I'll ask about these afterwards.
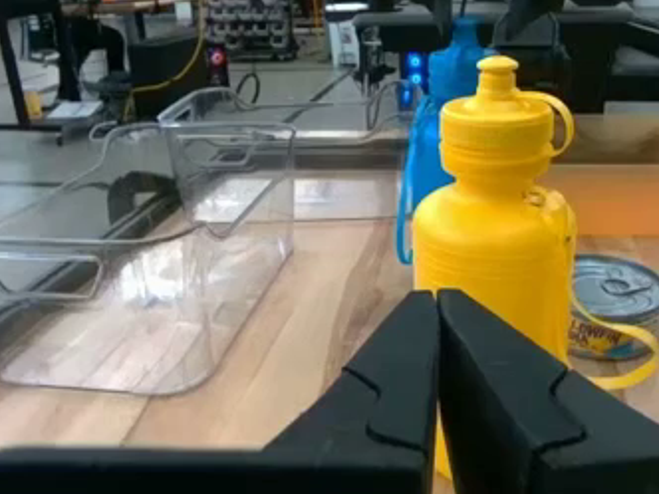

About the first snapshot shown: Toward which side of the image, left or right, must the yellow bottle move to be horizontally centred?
Left.

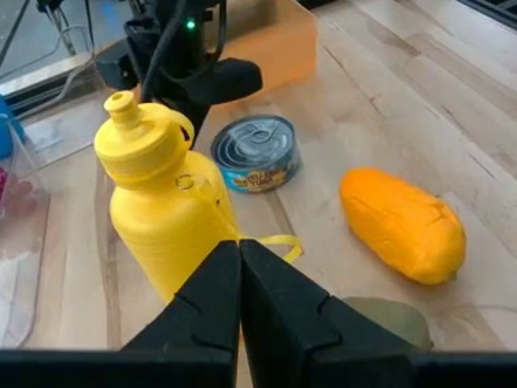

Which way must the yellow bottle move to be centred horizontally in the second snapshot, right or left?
Right.

